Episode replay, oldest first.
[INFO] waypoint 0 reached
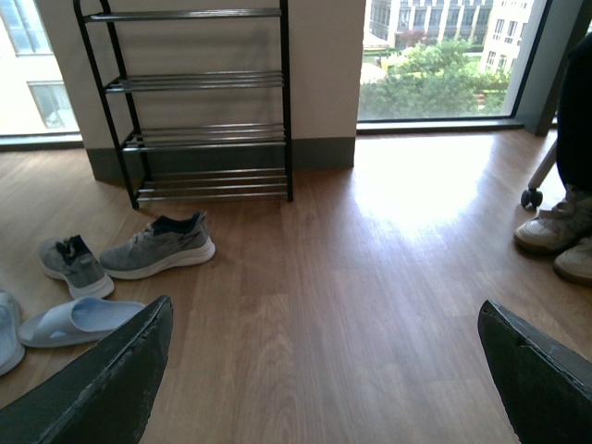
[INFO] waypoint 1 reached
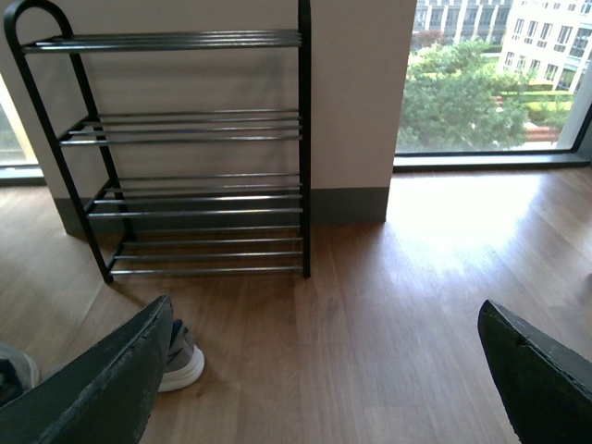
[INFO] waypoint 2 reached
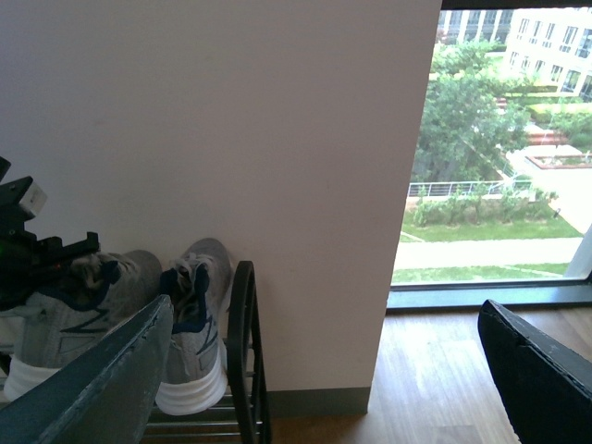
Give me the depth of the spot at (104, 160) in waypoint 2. 51 cm
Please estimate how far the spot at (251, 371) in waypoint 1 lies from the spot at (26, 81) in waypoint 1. 60 cm
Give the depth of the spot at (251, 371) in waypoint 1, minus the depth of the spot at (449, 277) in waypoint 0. -20 cm
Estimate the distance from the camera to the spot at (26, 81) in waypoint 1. 57 cm
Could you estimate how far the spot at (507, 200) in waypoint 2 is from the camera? 109 cm
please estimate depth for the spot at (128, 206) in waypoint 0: 114 cm
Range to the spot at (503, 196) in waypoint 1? 122 cm
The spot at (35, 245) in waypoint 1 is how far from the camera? 98 cm
